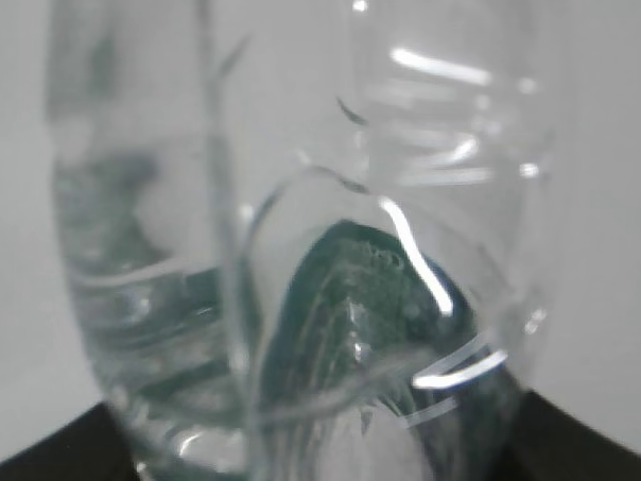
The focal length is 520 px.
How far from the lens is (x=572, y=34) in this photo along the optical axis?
0.32 metres

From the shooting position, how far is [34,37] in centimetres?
26.7

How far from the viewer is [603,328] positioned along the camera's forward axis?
0.941 ft

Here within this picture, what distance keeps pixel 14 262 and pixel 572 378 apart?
298mm

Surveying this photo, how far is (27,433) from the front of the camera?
0.29 metres

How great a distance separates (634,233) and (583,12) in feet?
0.46

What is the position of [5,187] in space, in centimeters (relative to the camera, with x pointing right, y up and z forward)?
(-15.5, 2.6, 25.8)

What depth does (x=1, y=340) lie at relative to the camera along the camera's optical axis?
0.27m

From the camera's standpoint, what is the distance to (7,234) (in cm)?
26.2

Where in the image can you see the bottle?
(297, 252)

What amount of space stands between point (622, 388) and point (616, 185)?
4.36 inches

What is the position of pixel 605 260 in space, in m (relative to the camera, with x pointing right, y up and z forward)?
(0.158, -0.011, 0.293)

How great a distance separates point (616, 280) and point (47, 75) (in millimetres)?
327

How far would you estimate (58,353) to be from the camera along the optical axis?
0.31 metres

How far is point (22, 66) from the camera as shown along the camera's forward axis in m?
0.26
